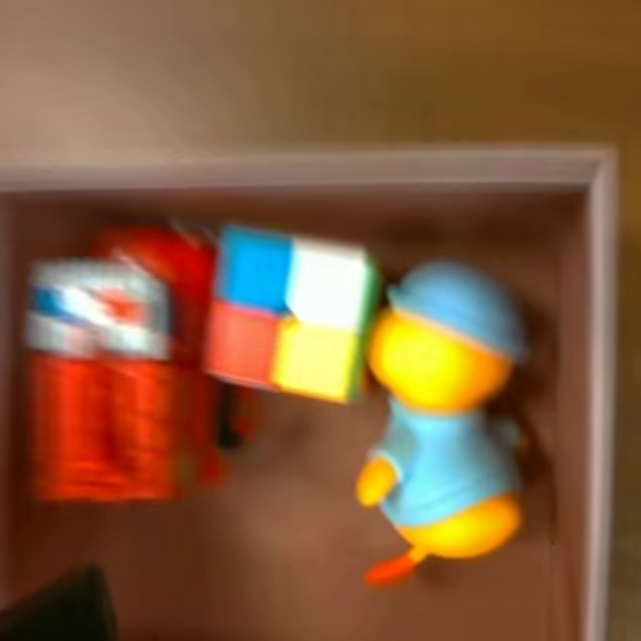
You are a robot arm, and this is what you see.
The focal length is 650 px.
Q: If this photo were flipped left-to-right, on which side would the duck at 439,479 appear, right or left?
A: left
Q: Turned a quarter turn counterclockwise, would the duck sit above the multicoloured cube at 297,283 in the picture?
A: yes
